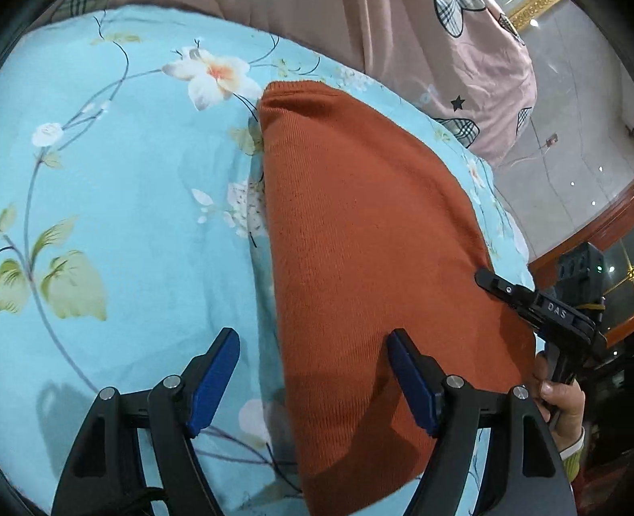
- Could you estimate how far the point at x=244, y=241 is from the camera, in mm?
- 135 mm
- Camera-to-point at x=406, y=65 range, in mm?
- 334 mm
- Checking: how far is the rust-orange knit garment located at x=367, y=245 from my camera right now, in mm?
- 137 mm
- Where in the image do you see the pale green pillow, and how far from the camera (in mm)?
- Not visible
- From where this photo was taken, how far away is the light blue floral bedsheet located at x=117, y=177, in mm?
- 102 mm
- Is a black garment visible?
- No
